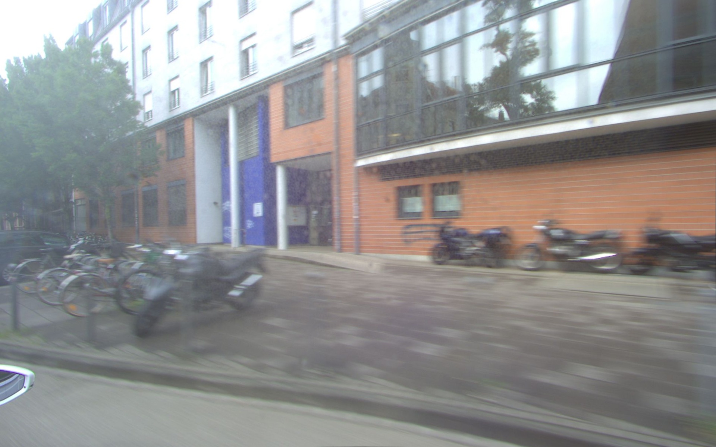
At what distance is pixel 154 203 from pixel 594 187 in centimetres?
2409

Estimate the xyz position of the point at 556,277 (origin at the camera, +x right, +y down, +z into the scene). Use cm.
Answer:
(432, 99, 799)

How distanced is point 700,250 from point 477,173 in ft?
16.4

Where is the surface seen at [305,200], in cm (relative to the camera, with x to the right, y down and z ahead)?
(-265, -145, 1847)

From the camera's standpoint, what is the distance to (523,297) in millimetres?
6352

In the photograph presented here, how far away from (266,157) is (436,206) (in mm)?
9157

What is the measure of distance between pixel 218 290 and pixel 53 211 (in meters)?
38.1

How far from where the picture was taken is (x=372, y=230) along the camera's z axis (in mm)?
12631

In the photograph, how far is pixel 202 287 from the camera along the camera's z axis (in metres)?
5.21

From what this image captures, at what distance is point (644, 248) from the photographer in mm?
7668

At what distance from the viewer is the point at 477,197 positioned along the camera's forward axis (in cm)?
1028

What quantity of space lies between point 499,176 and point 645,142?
3.14m

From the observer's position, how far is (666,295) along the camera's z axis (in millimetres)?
6102

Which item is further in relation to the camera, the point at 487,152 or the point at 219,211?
the point at 219,211

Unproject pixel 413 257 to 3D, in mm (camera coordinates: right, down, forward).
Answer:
(1731, 844, 11651)

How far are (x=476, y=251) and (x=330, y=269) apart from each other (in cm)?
397

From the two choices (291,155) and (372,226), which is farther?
(291,155)

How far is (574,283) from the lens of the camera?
7.28 metres

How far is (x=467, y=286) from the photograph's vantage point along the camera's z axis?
7.33m

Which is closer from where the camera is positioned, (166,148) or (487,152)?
(487,152)

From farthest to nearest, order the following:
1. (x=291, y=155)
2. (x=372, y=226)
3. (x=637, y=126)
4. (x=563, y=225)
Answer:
(x=291, y=155)
(x=372, y=226)
(x=563, y=225)
(x=637, y=126)

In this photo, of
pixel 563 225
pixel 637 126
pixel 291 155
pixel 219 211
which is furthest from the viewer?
pixel 219 211

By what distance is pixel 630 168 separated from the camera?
8.14m
